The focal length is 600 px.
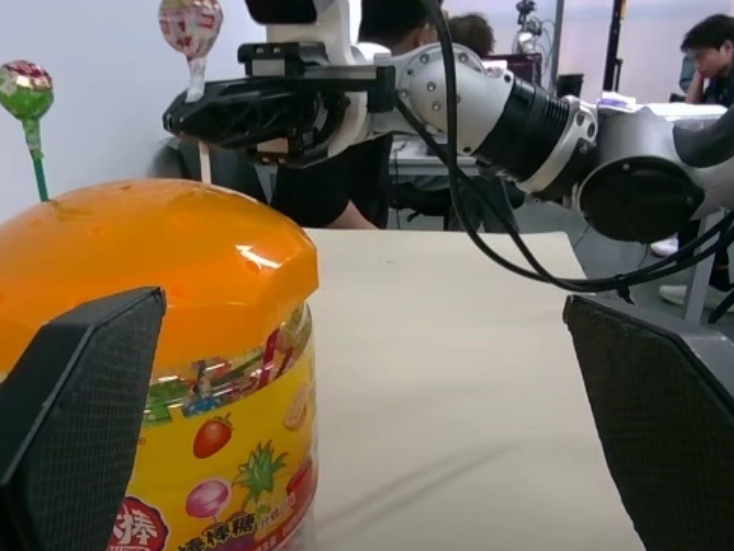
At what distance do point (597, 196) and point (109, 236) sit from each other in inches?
10.95

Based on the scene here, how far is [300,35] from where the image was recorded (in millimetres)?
280

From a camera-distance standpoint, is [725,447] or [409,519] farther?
[409,519]

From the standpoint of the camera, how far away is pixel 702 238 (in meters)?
0.36

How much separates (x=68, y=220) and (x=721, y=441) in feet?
0.60

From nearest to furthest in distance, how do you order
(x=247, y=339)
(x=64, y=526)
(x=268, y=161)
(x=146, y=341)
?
(x=64, y=526) < (x=146, y=341) < (x=247, y=339) < (x=268, y=161)

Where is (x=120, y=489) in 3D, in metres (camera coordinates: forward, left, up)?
(0.080, 0.034, -0.030)

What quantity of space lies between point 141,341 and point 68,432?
2.8cm

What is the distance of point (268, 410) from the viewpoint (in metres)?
0.20

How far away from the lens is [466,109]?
35.0 cm

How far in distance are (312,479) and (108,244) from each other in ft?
0.40

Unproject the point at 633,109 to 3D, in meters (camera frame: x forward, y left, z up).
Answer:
(0.364, -0.157, 0.099)

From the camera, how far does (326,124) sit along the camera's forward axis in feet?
0.97

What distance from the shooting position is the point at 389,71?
13.12 inches

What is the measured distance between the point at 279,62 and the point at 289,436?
0.566ft

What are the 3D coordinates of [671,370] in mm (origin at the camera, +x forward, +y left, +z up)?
(76, -37, -12)

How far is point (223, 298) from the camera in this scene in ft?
0.57

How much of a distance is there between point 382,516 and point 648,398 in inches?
11.62

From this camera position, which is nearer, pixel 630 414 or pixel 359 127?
pixel 630 414

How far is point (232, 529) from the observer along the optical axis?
20.0 cm

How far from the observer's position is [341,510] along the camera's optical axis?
0.35 m

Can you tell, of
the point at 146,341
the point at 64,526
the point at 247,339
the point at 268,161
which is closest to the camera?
the point at 64,526
